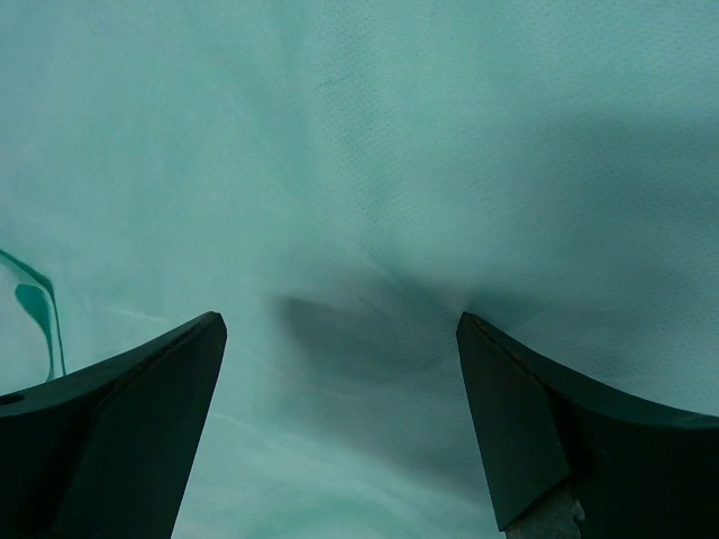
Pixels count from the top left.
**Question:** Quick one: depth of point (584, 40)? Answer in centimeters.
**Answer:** ~11.0 centimeters

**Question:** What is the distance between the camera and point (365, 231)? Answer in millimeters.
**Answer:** ~151 millimeters

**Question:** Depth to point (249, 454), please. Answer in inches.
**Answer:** ~8.5 inches

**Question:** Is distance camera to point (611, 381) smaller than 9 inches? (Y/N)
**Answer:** Y

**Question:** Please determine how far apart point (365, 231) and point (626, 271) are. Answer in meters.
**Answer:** ~0.080 meters

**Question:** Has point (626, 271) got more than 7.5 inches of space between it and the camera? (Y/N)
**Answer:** N

